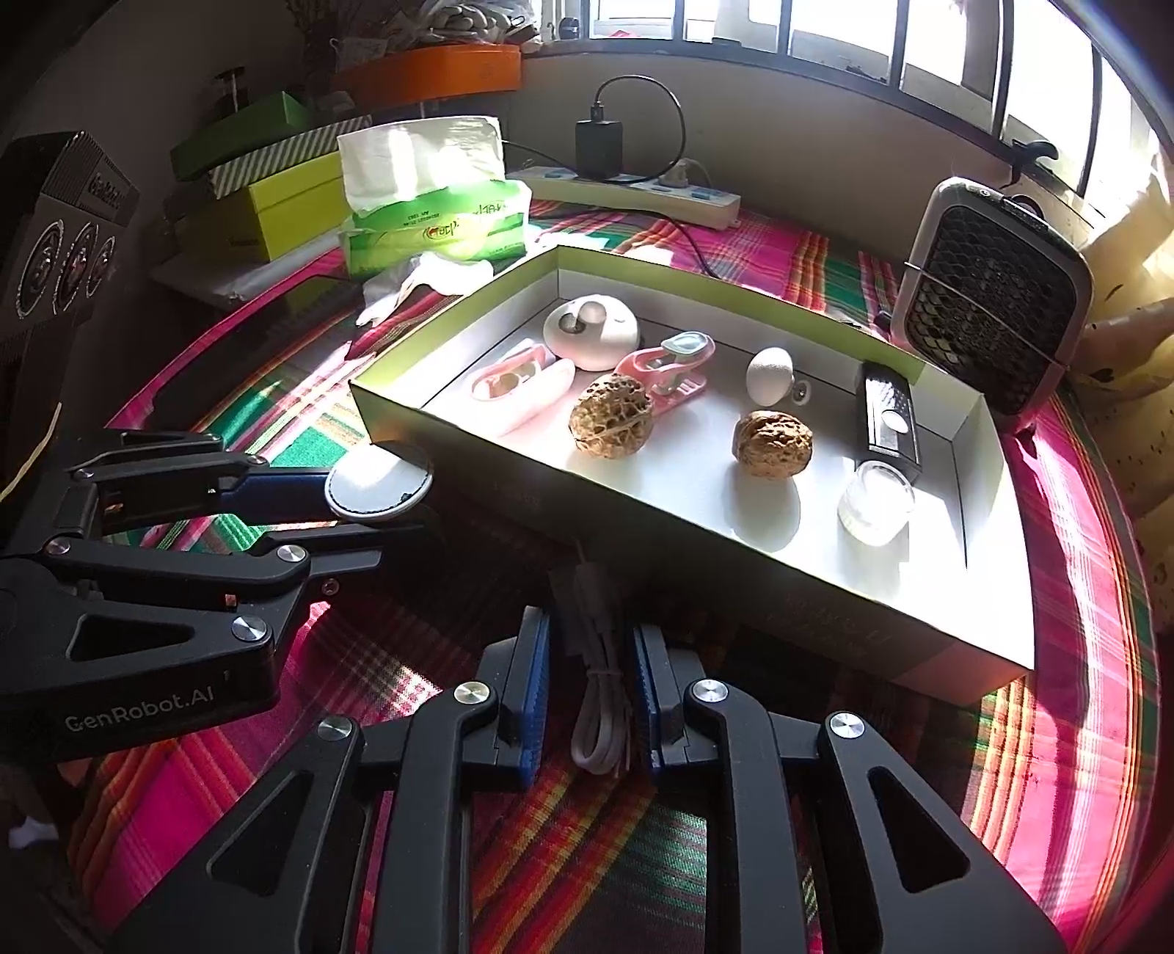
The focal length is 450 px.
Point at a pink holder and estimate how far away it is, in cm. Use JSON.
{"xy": [662, 369], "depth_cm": 16.8}
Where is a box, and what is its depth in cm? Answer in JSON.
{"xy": [963, 594], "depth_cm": 12.5}
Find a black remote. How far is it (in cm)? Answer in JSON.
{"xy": [886, 425], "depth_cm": 15.1}
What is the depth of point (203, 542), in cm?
14.1
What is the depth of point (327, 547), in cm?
10.1
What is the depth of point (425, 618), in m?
0.128
